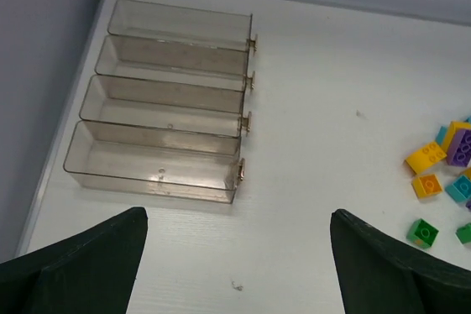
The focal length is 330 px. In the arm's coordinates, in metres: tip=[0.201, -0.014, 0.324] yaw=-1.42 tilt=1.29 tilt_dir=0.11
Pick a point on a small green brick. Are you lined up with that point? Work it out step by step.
Small green brick: at (422, 232)
Spot straight below the gripper: (217, 282)
Offset right in the image ~ 0.300 m
Offset up in the image ~ 0.071 m
Image right, in the arm's axes = (cos(yaw), sin(yaw)) = (cos(-1.42), sin(-1.42)) = (0.150, -0.989)
Image up, in the arm's axes = (-sin(yaw), cos(yaw)) = (0.989, 0.150)
Move = offset right * image right + offset up * image up = 0.300 * (0.150, -0.989) + 0.071 * (0.989, 0.150) = (0.115, -0.286) m
Target = tip + move = (0.201, -0.014) + (0.115, -0.286) = (0.316, -0.300) m
Distance to move = sqrt(0.115**2 + (-0.286)**2) = 0.308 m
Lined up (within 0.02 m)? 0.308 >= 0.02, so no
